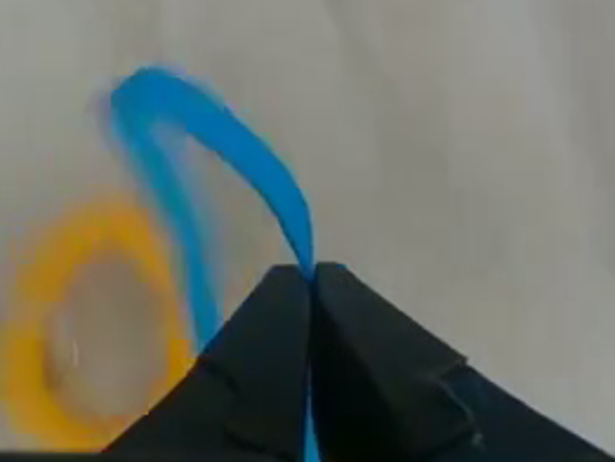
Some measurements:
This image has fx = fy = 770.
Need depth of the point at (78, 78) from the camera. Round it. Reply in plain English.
The depth of the point at (78, 78) is 6 inches.
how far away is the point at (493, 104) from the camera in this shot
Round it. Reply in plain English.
Along the camera's viewing axis, the point at (493, 104) is 7 inches out.
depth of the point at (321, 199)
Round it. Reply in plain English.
The distance between the camera and the point at (321, 199) comes out to 7 inches.
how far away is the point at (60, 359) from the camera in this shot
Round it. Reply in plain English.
The camera is separated from the point at (60, 359) by 6 inches.
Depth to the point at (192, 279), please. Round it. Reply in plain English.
The point at (192, 279) sits 6 inches from the camera.
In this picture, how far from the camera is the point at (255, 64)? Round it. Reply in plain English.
Seen from the camera, the point at (255, 64) lies at a depth of 6 inches.
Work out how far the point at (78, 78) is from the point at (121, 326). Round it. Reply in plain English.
From the point at (78, 78) to the point at (121, 326) it is 2 inches.
